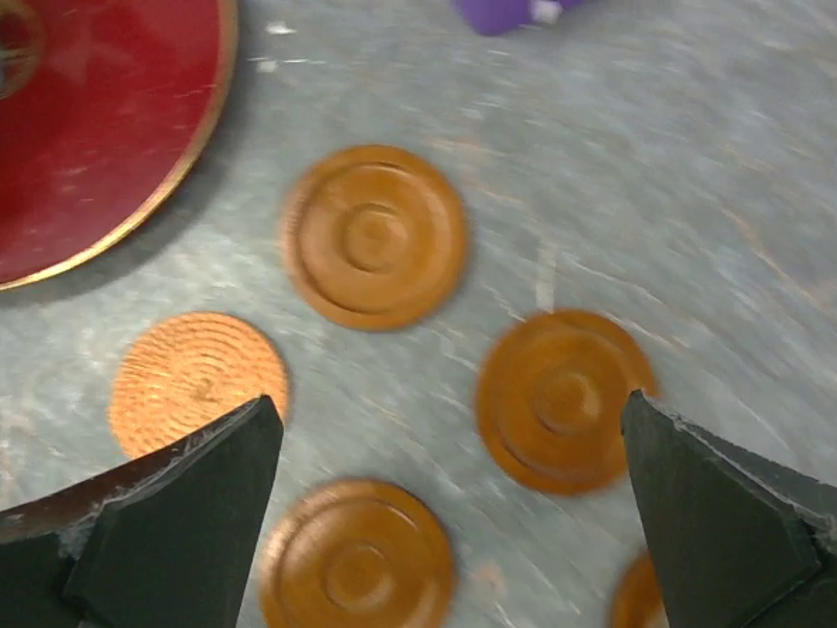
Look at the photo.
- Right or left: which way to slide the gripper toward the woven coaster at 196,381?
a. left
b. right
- a
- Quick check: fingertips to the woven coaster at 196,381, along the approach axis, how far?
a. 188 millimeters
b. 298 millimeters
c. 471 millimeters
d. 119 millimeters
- d
